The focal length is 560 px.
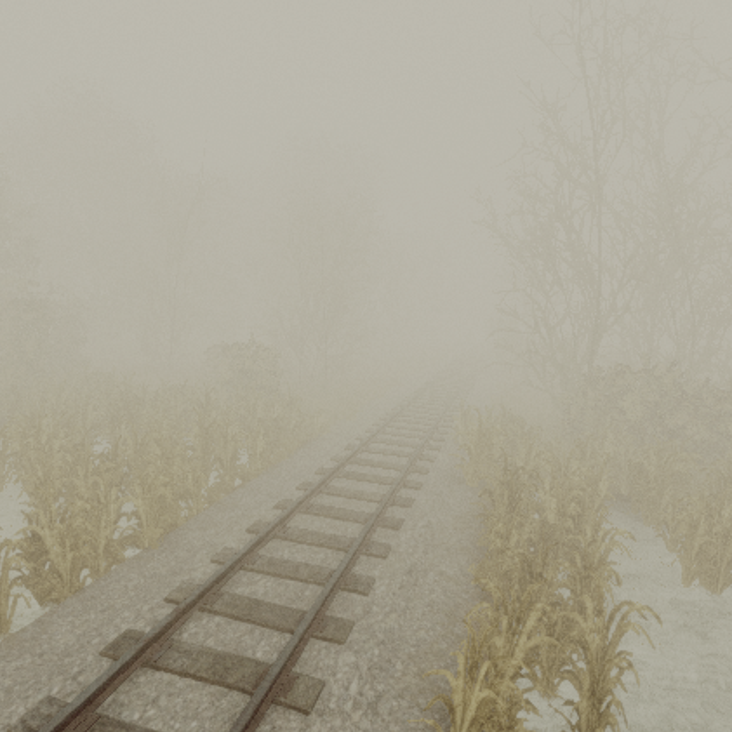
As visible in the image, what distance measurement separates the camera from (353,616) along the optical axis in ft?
23.8

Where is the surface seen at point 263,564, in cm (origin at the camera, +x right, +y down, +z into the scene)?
(-159, 304, 833)

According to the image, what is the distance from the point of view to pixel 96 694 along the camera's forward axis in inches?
206

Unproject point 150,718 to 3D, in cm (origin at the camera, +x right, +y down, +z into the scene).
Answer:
(-209, 341, 516)

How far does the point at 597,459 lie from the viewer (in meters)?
13.9

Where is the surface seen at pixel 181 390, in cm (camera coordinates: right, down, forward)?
(-625, 85, 1829)

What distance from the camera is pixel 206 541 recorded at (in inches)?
369

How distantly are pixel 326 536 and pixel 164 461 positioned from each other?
429 cm

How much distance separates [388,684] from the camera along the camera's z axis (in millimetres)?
6229

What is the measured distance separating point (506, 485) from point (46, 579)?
27.6 ft

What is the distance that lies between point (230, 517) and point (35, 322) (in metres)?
16.7

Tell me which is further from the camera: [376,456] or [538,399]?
[538,399]

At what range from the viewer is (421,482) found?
1290 cm

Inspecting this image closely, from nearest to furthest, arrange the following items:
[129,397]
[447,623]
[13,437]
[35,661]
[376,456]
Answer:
1. [35,661]
2. [447,623]
3. [13,437]
4. [376,456]
5. [129,397]

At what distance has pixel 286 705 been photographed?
5.49 m

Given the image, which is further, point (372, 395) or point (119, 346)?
point (119, 346)

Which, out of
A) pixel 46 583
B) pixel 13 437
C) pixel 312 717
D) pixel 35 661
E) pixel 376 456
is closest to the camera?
pixel 312 717

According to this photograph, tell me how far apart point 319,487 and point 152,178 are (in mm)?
32025

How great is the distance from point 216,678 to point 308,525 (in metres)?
4.36

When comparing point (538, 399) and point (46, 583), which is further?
point (538, 399)
